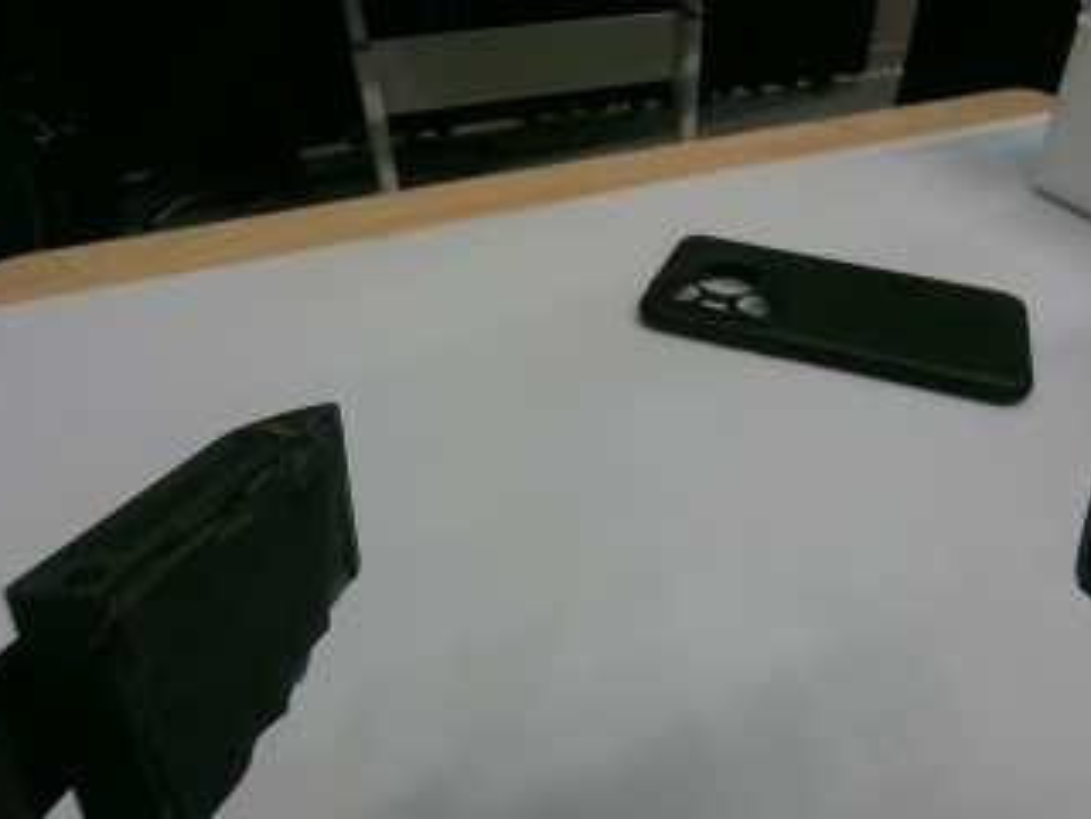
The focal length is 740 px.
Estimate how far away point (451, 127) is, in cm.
205.3
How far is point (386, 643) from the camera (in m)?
0.205
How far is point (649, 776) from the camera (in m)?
0.179
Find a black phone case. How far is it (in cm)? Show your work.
Location: (840, 319)
Opposite edges: (655, 279), (1026, 353)
Size in pixels = √((1026 - 655)² + (353 - 279)²) = 378 px
Real size ≈ 15.9 cm
Depth = focal length · real size / size in pixels = 740 · 15.9 / 378 = 31.1 cm
